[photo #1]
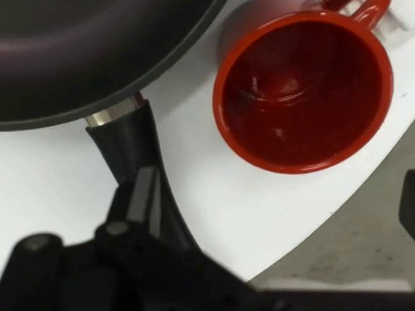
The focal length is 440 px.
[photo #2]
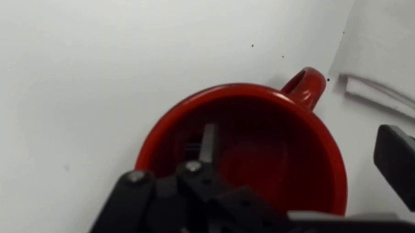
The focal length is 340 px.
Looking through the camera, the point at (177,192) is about 11.5 cm away.
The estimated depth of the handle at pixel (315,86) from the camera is 17.5 cm.
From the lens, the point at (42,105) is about 23.0 cm away.
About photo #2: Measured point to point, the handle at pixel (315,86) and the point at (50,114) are 17.0 cm apart.
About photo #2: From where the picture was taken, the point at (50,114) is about 23.0 cm away.
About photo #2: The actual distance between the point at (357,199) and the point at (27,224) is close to 21.8 cm.
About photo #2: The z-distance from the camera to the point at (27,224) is 23.4 cm.
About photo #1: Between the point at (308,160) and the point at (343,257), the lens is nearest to the point at (308,160).
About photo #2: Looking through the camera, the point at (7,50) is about 23.0 cm away.
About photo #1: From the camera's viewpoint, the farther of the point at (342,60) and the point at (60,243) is the point at (342,60).
